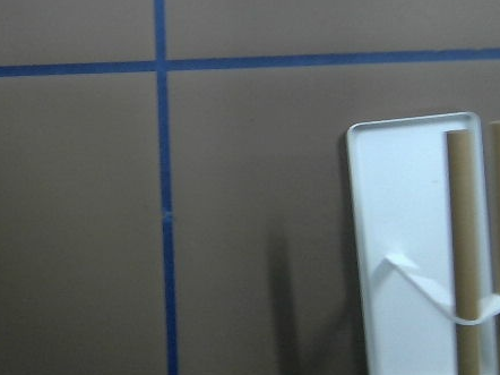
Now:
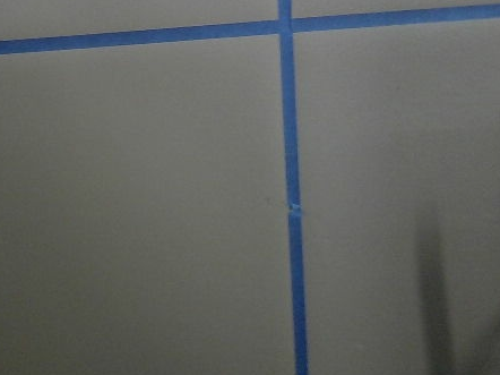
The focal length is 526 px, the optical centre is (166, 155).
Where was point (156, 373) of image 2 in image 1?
[51, 351]
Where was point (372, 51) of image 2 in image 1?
[231, 89]
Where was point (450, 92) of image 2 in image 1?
[294, 124]
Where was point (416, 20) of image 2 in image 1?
[267, 65]
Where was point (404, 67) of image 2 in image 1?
[257, 103]
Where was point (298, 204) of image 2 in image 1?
[170, 211]
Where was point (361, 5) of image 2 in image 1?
[222, 51]
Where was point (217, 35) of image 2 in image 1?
[107, 71]
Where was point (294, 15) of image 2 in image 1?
[168, 57]
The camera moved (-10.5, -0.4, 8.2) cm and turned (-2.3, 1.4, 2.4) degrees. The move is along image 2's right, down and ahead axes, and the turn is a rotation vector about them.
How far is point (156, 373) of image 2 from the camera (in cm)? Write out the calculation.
Same point in image 1: (51, 351)
Lens distortion: small
With the camera's turn undone = (51, 351) rotated by (2.3, -1.4, -2.4) degrees = (47, 333)
Parallax in x = 47 - 156 = -109 px
Pixels from centre = 47 - 166 = -119 px
Depth = (focal length * move right - pixels from centre * move ahead) / parallax = (526 * (-10.5) - (-119) * 8.2) / (-109) = (-5523 - (-975.8)) / (-109) = -4547.2 / (-109) = 41.7 cm
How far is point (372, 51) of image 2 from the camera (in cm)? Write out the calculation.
Same point in image 1: (231, 89)
Lens distortion: small
With the camera's turn undone = (231, 89) rotated by (2.3, -1.4, -2.4) degrees = (215, 65)
Parallax in x = 215 - 372 = -157 px
Pixels from centre = 215 - 166 = 49 px
Depth = (focal length * move right - pixels from centre * move ahead) / parallax = (526 * (-10.5) - 49 * 8.2) / (-157) = (-5523 - 401.8) / (-157) = -5924.8 / (-157) = 37.7 cm
